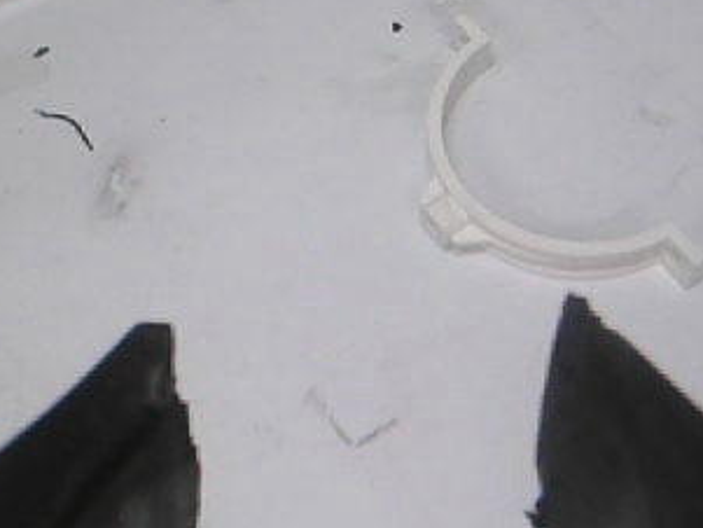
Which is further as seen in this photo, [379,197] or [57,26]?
[57,26]

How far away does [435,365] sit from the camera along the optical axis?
16.99 inches

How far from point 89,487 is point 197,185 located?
0.388 meters

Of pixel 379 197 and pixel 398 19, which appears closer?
pixel 379 197

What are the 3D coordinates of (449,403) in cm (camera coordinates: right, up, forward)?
(3.6, -5.0, 42.5)

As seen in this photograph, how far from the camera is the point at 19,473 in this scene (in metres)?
0.091

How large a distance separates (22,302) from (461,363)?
0.562ft

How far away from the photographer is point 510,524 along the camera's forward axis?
0.404 metres

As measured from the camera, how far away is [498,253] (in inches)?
17.61

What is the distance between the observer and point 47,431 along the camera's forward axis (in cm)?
9.8

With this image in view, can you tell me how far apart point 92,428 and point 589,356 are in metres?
0.048

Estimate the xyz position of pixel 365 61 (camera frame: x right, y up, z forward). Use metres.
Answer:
(0.006, 0.089, 0.498)

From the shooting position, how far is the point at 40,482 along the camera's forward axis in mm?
89

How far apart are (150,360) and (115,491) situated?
0.063ft

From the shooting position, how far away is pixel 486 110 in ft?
1.582

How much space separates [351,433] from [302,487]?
0.026 meters

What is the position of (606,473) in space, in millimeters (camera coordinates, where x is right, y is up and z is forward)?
(23, -19, 105)

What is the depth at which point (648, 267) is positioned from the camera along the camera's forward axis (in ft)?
1.456

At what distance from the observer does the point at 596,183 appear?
0.463m

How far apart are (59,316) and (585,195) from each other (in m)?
0.212
